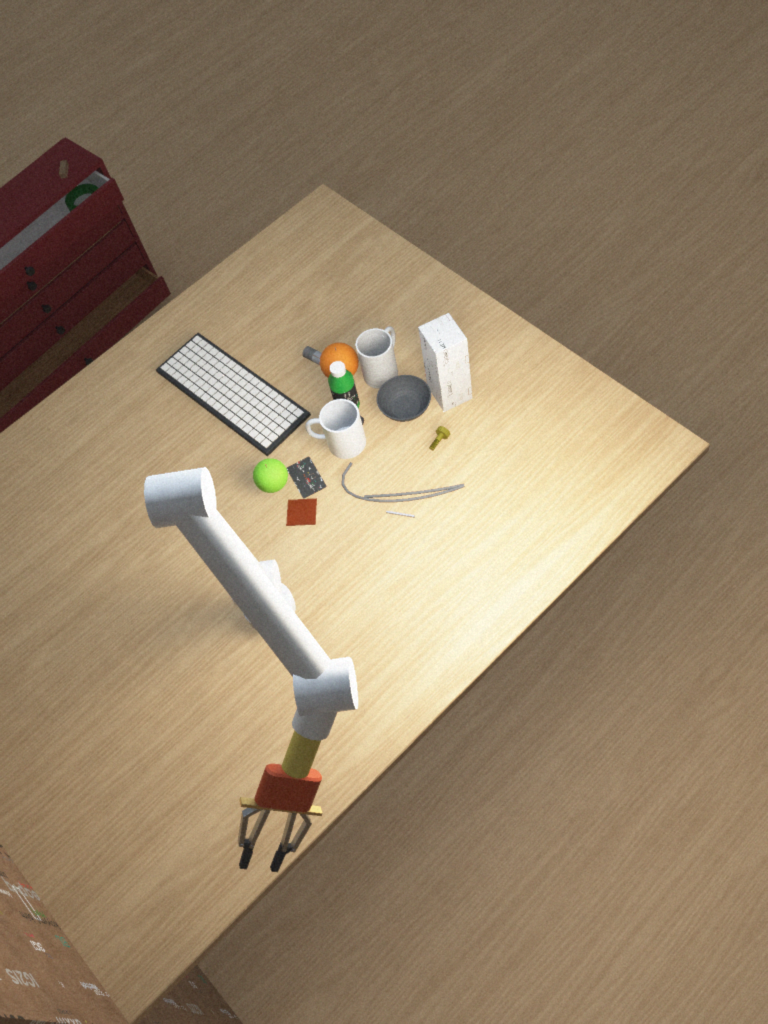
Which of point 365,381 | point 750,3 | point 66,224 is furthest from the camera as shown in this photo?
point 750,3

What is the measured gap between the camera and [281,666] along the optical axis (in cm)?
182.8

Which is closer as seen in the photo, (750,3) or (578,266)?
(578,266)

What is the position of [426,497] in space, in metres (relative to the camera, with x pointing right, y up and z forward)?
(0.083, 0.028, 1.956)

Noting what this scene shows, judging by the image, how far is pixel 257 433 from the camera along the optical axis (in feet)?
6.787

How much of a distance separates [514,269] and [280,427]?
150.0 centimetres

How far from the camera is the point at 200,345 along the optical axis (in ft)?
7.233

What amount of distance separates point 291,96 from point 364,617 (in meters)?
2.695

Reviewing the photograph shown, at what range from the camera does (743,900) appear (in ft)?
7.464

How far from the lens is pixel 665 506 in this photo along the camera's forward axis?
278.4 cm

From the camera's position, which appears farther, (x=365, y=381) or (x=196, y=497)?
(x=365, y=381)

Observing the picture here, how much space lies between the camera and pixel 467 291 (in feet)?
7.225

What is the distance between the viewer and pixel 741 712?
2481mm

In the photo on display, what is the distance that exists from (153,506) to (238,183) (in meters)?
2.607

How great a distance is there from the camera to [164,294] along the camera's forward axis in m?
3.371

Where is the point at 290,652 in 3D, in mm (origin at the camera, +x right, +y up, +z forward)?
(-128, -192, 1365)

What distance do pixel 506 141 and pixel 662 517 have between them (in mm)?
1595

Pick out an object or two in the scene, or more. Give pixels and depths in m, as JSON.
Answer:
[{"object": "card", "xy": [306, 477], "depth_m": 2.020}, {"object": "tile", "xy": [301, 512], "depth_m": 1.979}]
